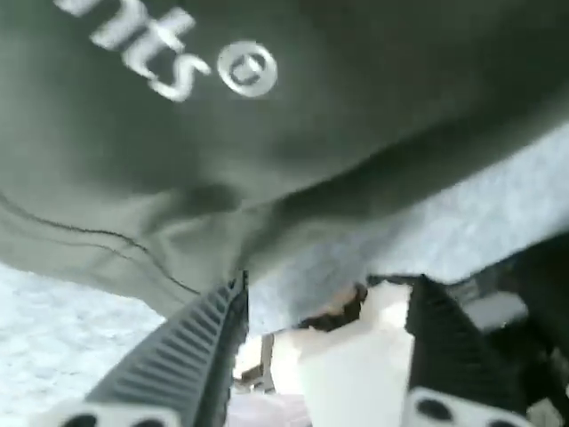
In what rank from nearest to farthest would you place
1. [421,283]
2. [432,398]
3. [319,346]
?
[432,398]
[421,283]
[319,346]

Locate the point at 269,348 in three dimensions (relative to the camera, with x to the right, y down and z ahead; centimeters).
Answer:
(-0.3, 7.3, 21.6)

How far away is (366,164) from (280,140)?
36 mm

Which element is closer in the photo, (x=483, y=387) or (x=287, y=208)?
(x=483, y=387)

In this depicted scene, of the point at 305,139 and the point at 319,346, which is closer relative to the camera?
the point at 305,139

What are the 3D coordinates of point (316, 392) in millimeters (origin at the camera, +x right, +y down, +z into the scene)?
(19, 84, 187)

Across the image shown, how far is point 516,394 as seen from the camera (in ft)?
0.254

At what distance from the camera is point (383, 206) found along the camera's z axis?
0.160 meters

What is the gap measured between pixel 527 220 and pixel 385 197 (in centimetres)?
10.5

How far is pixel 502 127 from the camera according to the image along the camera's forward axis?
0.467 ft

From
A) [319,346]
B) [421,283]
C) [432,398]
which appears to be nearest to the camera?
[432,398]

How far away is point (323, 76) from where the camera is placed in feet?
0.344

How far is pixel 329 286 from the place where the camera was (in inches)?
7.69

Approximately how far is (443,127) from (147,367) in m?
0.113

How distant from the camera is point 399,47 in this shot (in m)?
0.102

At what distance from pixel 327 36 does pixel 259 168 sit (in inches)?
1.86

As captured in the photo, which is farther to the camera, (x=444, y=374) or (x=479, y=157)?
(x=479, y=157)

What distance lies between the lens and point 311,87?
107mm

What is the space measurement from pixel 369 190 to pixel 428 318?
0.061 metres

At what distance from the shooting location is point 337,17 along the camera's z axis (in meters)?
0.092

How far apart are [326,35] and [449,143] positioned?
71mm

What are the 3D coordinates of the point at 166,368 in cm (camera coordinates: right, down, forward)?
(-2.3, 3.3, 8.6)

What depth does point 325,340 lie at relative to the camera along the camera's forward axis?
0.192 m
